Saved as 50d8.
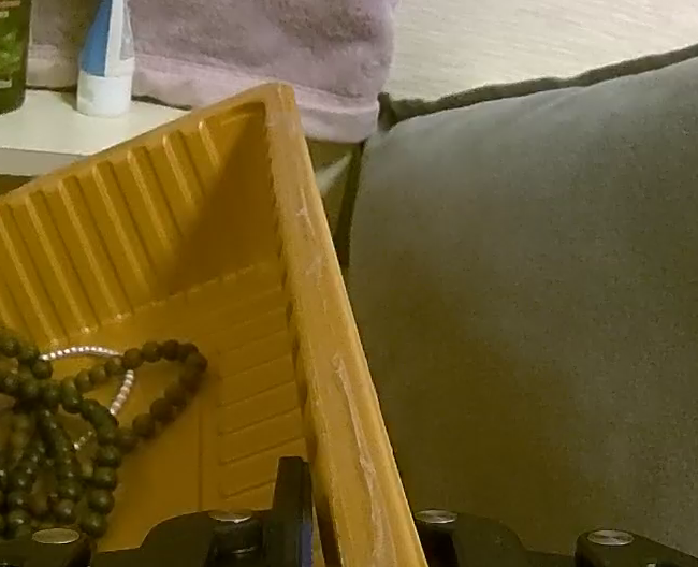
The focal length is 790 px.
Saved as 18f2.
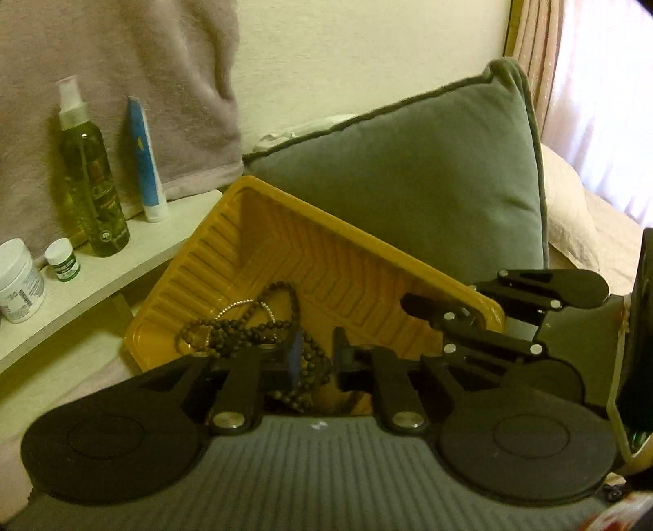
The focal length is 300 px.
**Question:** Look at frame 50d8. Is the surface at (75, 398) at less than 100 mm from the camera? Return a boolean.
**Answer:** False

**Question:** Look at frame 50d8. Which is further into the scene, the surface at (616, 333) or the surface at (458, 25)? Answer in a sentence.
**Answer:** Depth comparison of the surface at (616, 333) and the surface at (458, 25): the farther is the surface at (458, 25).

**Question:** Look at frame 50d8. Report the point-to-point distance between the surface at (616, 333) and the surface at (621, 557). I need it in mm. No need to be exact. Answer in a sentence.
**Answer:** The distance of the surface at (616, 333) from the surface at (621, 557) is about 147 mm.

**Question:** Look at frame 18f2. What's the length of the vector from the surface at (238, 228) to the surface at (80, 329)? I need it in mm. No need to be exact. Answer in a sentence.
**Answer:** The straight-line distance between the surface at (238, 228) and the surface at (80, 329) is 242 mm.

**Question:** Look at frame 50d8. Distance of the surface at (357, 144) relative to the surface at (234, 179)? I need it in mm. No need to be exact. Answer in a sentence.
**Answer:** A straight line from the surface at (234, 179) to the surface at (357, 144) would be 158 mm long.

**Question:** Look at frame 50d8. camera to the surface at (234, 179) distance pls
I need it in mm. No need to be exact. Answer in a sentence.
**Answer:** The estimated depth of the surface at (234, 179) from the camera is 284 mm.

